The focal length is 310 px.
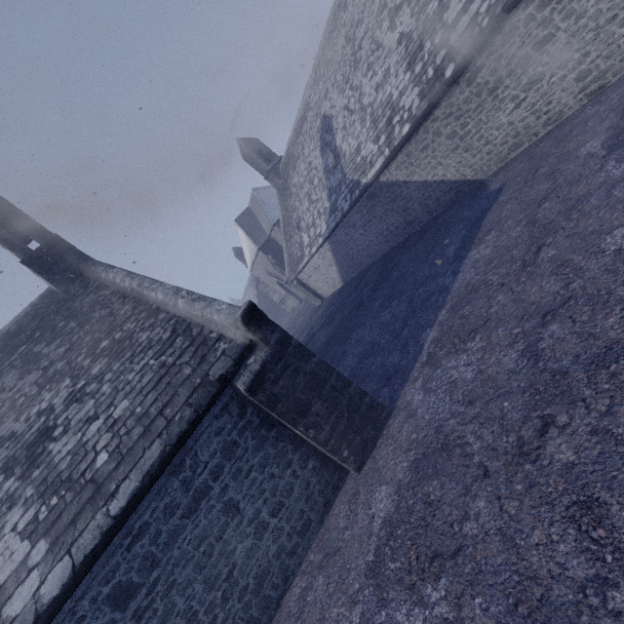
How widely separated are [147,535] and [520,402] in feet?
17.7

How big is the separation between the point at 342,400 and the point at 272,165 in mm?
23743

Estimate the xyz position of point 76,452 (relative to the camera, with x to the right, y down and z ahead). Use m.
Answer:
(-4.06, 2.43, 5.38)

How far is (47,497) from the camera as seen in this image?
503cm

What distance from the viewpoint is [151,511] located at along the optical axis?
4645 mm

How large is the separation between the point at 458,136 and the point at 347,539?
10.8 m

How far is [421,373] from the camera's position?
577 centimetres

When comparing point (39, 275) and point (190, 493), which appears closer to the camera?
point (190, 493)

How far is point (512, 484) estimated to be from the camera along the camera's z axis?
309 cm

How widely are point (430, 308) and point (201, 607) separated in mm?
6766

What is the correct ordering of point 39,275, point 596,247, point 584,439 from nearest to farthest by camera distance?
point 584,439 < point 596,247 < point 39,275

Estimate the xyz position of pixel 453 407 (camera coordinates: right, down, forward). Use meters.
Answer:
(2.04, 1.37, 4.49)

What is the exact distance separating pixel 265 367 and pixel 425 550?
320 centimetres

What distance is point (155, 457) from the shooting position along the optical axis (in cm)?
469

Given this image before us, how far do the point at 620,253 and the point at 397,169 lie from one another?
911cm

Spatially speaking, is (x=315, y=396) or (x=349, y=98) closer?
(x=315, y=396)

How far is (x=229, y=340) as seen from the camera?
5.64 meters

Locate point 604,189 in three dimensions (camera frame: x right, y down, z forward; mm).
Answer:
(4501, -1886, 4809)

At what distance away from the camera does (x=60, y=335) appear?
804 centimetres

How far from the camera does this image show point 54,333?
324 inches

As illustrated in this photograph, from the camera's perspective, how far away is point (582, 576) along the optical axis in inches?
88.7

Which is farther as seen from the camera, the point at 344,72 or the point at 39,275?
the point at 344,72

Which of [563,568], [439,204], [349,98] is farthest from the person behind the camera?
[349,98]
